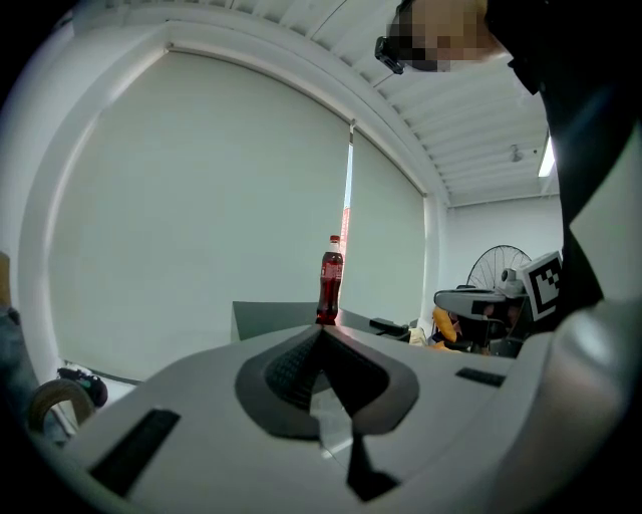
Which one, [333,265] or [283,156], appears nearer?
[333,265]

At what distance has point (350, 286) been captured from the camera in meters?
1.06

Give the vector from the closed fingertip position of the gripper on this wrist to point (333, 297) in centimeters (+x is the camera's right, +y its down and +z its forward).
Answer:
(2.7, 6.6, 29.6)

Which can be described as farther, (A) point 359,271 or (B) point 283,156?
(A) point 359,271

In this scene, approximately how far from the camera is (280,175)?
2.534 ft

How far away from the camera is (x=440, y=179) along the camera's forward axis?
6.558 feet

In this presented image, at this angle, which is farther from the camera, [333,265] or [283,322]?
[333,265]

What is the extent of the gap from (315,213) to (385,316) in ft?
3.79

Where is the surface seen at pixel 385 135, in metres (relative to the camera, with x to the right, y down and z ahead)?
(0.663, -1.224, 1.244)

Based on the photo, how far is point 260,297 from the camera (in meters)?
0.71

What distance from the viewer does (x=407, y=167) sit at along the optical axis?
1.61 meters

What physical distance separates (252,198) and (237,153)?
10.29 inches

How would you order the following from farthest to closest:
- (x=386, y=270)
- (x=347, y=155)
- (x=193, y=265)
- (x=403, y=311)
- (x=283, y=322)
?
1. (x=403, y=311)
2. (x=386, y=270)
3. (x=347, y=155)
4. (x=193, y=265)
5. (x=283, y=322)

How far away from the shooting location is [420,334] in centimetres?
152.6

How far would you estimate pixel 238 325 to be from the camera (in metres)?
0.28

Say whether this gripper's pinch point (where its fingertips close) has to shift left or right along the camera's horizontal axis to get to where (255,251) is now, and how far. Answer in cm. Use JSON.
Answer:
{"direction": "left", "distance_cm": 32.7}

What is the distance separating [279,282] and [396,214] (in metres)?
1.38

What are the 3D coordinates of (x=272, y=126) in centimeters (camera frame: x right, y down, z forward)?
(-29.2, -76.8, 73.0)

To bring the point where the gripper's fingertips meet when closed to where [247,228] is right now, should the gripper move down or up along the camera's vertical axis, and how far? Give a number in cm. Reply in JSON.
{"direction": "up", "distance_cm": 17.8}

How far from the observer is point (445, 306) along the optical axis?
0.17 metres

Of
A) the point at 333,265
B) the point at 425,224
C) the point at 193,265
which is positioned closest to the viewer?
the point at 333,265

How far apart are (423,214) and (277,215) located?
2263mm

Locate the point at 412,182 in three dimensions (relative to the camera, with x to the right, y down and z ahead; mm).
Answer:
(1306, -1029, 1844)

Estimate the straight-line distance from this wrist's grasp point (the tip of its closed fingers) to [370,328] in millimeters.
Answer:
306

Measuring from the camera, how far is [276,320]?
0.35 m

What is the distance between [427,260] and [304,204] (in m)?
2.05

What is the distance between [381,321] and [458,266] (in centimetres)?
295.8
